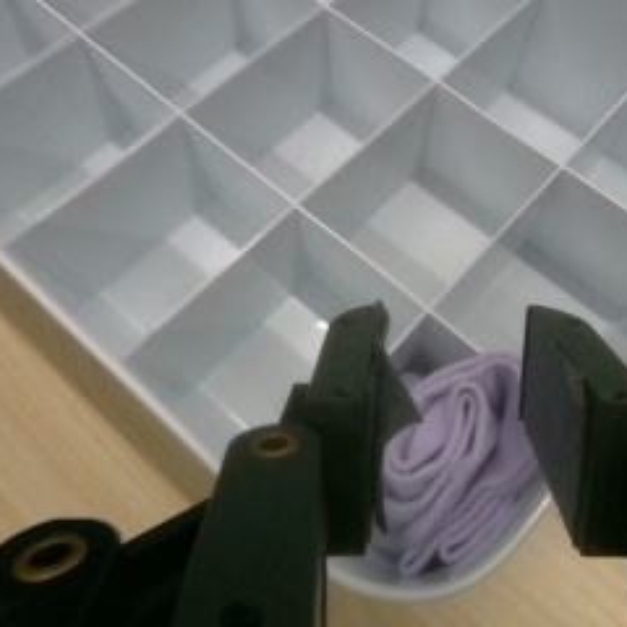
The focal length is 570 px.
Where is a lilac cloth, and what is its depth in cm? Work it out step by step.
Pixel: (461, 471)
Edge pixels: (434, 373), (465, 554)
Apparent size = sqrt((465 - 434)**2 + (554 - 373)**2) = 184 px
Actual size ~ 5.0 cm
Distance from the camera = focal length * actual size / apparent size = 570 * 5.0 / 184 = 15.5 cm
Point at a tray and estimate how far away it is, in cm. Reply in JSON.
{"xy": [231, 168], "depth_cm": 22.0}
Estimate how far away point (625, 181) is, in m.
0.278
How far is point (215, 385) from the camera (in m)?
0.229
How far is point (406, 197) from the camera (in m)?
0.268
